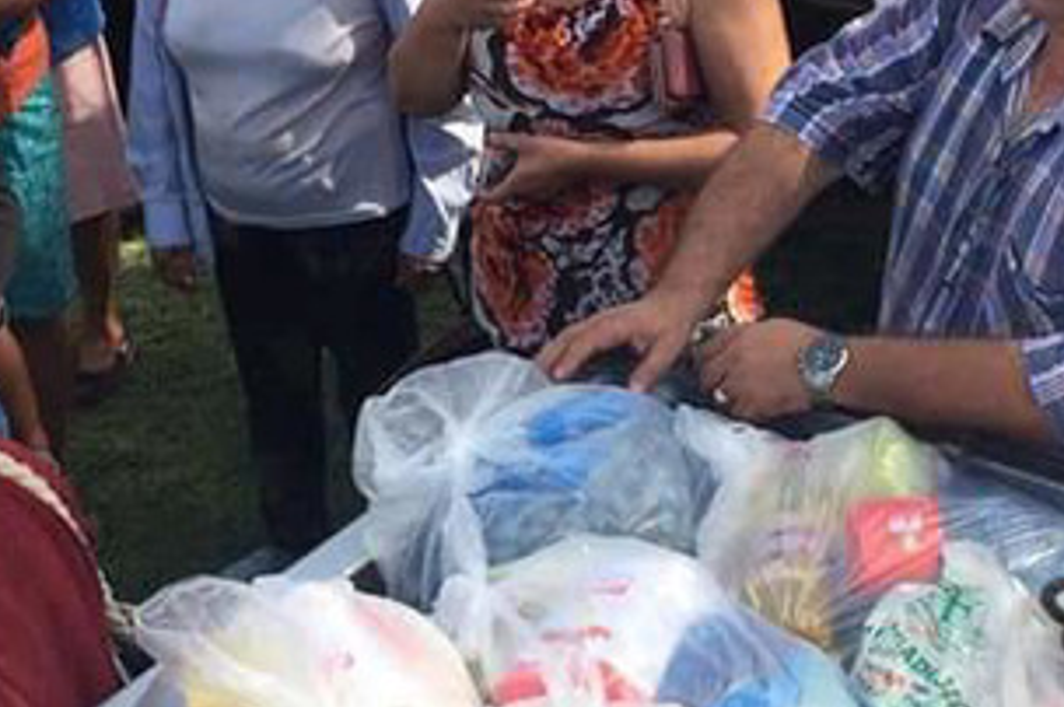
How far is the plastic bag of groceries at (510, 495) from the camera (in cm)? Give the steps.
Endpoints: (364, 502), (686, 433)
True size ≈ 34.3 cm
Size in the image = sqrt((686 - 364)^2 + (502 - 433)^2) = 329 px
Focal length ≈ 2220 px
Distance from the camera = focal length * true size / size in the image = 2220 * 34.3 / 329 = 231.4 cm
